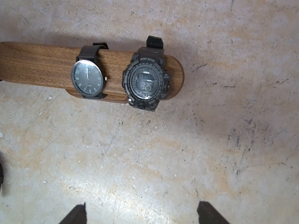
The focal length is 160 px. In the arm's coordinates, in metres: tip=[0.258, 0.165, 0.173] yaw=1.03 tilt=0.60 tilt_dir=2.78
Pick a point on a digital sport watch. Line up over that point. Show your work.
Digital sport watch: at (145, 82)
Where the gripper would land: (152, 174)
Gap right in the image ≈ -0.004 m
Gap up in the image ≈ 0.105 m
Image right, in the arm's axes = (cos(yaw), sin(yaw)) = (cos(1.03), sin(1.03)) = (0.515, 0.857)
Image up, in the arm's axes = (-sin(yaw), cos(yaw)) = (-0.857, 0.515)
Move = gap right × image right + gap up × image up = -0.004 × (0.515, 0.857) + 0.105 × (-0.857, 0.515) = (-0.092, 0.051) m
Target = tip + move = (0.258, 0.165) + (-0.092, 0.051) = (0.166, 0.216) m
Distance to move = √((-0.092)² + 0.051²) = 0.105 m
Already lined up (within 0.02 m)? 0.105 ≥ 0.02, so no
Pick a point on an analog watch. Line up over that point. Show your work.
Analog watch: at (87, 79)
Where the gripper would land: (152, 174)
Gap right in the image ≈ -0.073 m
Gap up in the image ≈ 0.115 m
Image right, in the arm's axes = (cos(yaw), sin(yaw)) = (cos(1.03), sin(1.03)) = (0.515, 0.857)
Image up, in the arm's axes = (-sin(yaw), cos(yaw)) = (-0.857, 0.515)
Move = gap right × image right + gap up × image up = -0.073 × (0.515, 0.857) + 0.115 × (-0.857, 0.515) = (-0.136, -0.003) m
Target = tip + move = (0.258, 0.165) + (-0.136, -0.003) = (0.122, 0.162) m
Distance to move = √((-0.136)² + (-0.003)²) = 0.136 m
Already lined up (within 0.02 m)? 0.136 ≥ 0.02, so no
